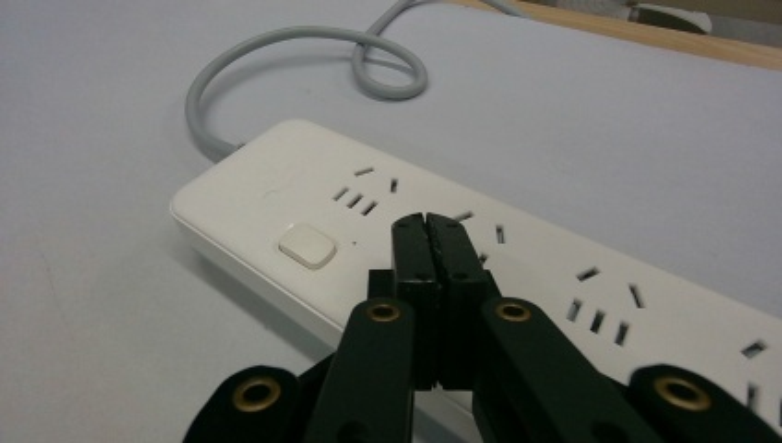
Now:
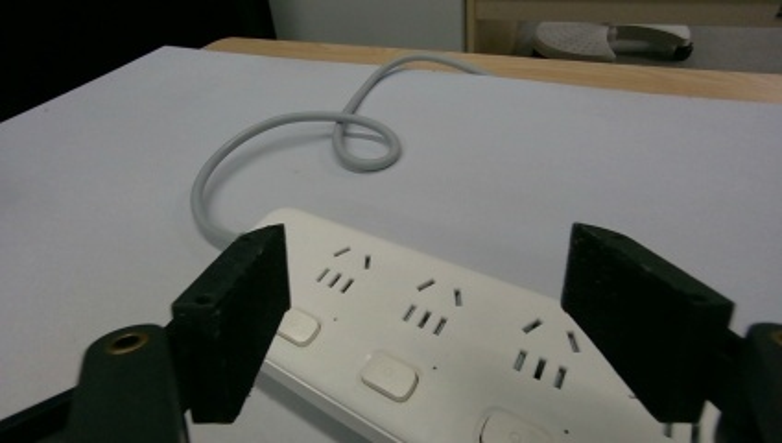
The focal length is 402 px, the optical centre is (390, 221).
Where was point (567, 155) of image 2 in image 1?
[612, 109]
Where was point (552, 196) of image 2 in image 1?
[594, 148]
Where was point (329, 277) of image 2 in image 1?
[348, 197]
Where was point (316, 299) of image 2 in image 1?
[332, 219]
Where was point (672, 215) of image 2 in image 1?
[727, 182]
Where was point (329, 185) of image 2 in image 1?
[344, 109]
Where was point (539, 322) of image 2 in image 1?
[595, 271]
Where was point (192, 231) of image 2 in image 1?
[185, 140]
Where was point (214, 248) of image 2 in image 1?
[208, 160]
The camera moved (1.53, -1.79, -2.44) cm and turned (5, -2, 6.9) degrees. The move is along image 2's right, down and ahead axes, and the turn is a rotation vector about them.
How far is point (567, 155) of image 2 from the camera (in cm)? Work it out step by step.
Same point in image 1: (612, 109)
Lens distortion: small
Corrected for the turn = (612, 109) rotated by (-5, 2, -6.9) degrees = (612, 118)
Parallax in x = 612 - 567 = 45 px
Pixels from centre = 612 - 390 = 222 px
Depth = (focal length × move right - pixels from centre × move ahead) / parallax = (402 × 1.53 - 222 × (-2.44)) / 45 = (615.06 - (-541.68)) / 45 = 1156.74 / 45 = 25.7 cm
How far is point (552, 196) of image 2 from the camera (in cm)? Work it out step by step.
Same point in image 1: (594, 148)
Lens distortion: small
Corrected for the turn = (594, 148) rotated by (-5, 2, -6.9) degrees = (601, 158)
Parallax in x = 601 - 552 = 49 px
Pixels from centre = 601 - 390 = 211 px
Depth = (focal length × move right - pixels from centre × move ahead) / parallax = (402 × 1.53 - 211 × (-2.44)) / 49 = (615.06 - (-514.84)) / 49 = 1129.9 / 49 = 23.1 cm
